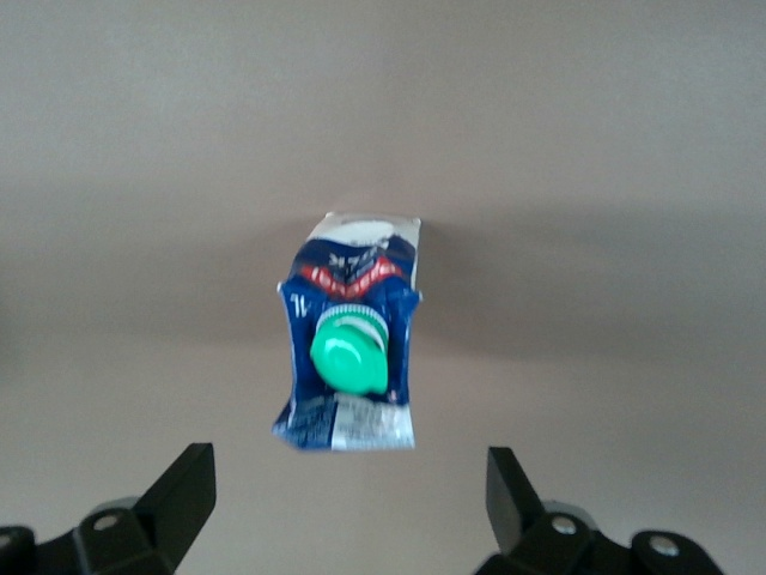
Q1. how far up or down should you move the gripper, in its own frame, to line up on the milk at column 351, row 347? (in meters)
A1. 0.035m up

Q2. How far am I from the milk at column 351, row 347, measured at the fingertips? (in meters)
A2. 0.040m

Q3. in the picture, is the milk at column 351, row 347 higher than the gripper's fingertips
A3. yes

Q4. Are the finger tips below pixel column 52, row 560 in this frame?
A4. no

